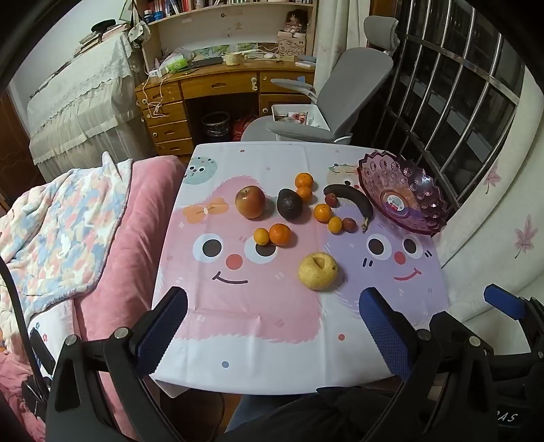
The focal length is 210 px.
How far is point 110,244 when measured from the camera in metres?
0.556

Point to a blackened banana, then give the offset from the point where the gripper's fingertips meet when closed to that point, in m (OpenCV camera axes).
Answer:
(352, 199), offset (0.199, -0.113, 0.351)

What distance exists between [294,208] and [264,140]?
0.653m

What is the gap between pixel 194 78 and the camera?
3.120 ft

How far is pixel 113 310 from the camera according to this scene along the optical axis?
453 millimetres

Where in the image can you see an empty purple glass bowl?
(401,190)

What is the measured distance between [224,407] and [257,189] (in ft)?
3.482

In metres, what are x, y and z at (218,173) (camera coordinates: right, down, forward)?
(-0.141, -0.154, 0.538)

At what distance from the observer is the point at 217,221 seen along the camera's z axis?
0.457m

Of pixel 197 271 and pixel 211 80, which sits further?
pixel 211 80

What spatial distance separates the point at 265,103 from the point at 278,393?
137.7 cm

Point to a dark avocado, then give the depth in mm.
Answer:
(289,204), 421 mm

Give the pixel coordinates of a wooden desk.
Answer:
[218, 88]

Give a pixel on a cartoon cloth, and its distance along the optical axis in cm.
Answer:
[258, 316], 35.3 cm

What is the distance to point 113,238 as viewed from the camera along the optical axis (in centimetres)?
57.1

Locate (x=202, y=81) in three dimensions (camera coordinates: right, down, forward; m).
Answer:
(-0.412, -0.903, 0.976)

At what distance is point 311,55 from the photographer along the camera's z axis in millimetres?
1090

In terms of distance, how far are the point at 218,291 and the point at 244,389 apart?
7.51 inches

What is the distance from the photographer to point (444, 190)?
48.2cm

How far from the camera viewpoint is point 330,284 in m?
0.383

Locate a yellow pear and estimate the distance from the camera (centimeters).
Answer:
[318,271], 34.2 centimeters

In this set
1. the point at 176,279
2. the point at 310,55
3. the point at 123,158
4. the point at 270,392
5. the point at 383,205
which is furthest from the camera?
the point at 123,158

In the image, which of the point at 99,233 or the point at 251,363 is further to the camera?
the point at 99,233
